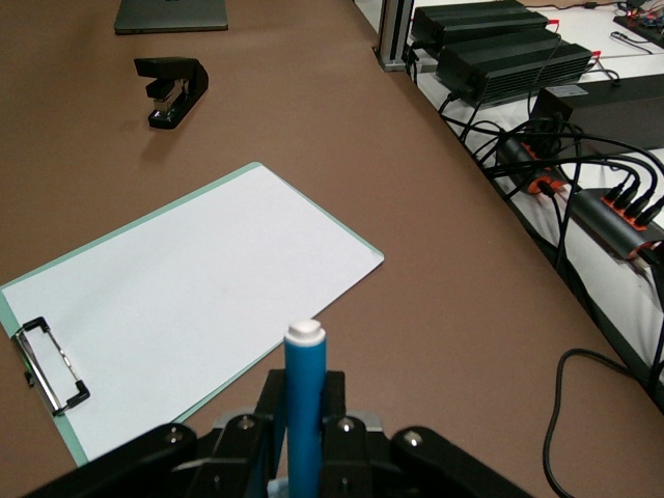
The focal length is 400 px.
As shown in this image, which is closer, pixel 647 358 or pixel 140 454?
pixel 140 454

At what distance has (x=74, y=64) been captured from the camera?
670 millimetres

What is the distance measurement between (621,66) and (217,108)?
31.20 inches

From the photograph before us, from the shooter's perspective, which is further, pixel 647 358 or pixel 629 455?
pixel 647 358

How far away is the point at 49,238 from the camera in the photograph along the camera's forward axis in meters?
0.414

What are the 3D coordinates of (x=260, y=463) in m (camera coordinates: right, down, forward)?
(-0.020, 0.056, 0.106)

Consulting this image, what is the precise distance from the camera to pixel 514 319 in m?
0.380

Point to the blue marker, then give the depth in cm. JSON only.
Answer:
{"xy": [304, 399], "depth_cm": 14.5}

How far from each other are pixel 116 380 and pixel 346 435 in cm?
27.5

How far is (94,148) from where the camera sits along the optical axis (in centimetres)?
51.9

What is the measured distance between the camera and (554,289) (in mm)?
406

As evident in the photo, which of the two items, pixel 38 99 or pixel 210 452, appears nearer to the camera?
pixel 210 452

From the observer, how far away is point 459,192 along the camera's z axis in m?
0.500

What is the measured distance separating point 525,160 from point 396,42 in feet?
1.151

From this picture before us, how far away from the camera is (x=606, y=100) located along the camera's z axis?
530 millimetres

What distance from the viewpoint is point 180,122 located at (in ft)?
1.868

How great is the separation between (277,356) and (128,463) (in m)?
0.247

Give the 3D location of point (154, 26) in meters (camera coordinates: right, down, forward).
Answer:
(-0.347, -0.432, 0.765)
